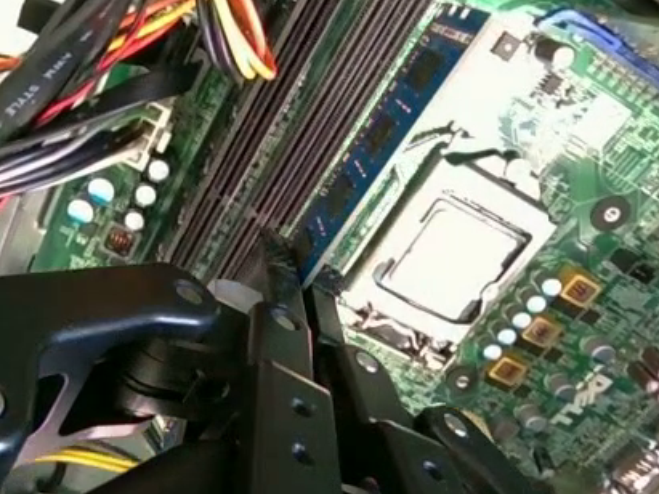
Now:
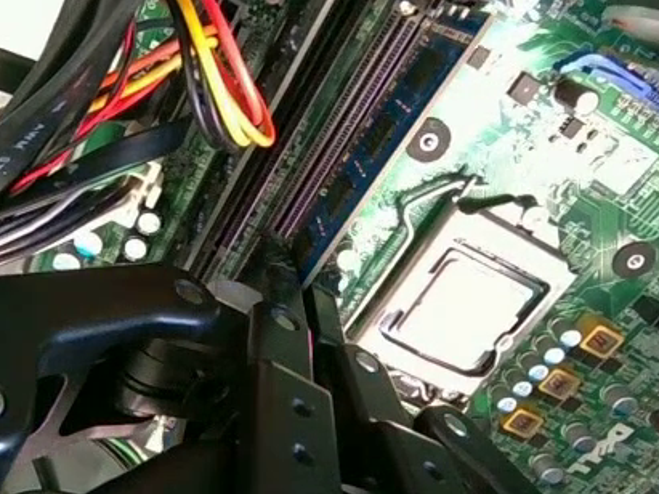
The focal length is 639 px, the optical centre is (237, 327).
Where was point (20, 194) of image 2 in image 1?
[45, 125]
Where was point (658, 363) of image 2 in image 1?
[634, 314]
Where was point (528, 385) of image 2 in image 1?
[512, 333]
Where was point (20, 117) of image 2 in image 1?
[50, 44]
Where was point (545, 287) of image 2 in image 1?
[528, 238]
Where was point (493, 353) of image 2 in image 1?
[479, 302]
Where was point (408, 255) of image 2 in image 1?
[399, 206]
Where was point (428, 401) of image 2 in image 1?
[419, 350]
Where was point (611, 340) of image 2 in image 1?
[590, 289]
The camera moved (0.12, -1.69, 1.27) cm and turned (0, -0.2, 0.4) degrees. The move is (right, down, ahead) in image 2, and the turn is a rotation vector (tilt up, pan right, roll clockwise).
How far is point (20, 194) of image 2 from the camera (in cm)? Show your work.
In image 1: (45, 125)
Lens distortion: small
Without the rotation = (45, 125) rotated by (0, 0.2, -0.4) degrees = (46, 127)
Disparity in y = 127 - 194 = -67 px
Pixels from centre = 127 - 327 = -200 px
Depth = (focal length · move down - pixels from centre · move ahead) / disparity = (639 · (-1.69) - (-200) · 1.27) / (-67) = (-1079.91 - (-254)) / (-67) = -825.91 / (-67) = 12.3 cm
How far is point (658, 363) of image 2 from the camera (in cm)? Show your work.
In image 1: (634, 314)
Lens distortion: small
Without the rotation = (634, 314) rotated by (0, 0.2, -0.4) degrees = (637, 311)
Disparity in y = 311 - 363 = -52 px
Pixels from centre = 311 - 327 = -16 px
Depth = (focal length · move down - pixels from centre · move ahead) / disparity = (639 · (-1.69) - (-16) · 1.27) / (-52) = (-1079.91 - (-20.32)) / (-52) = -1059.59 / (-52) = 20.4 cm
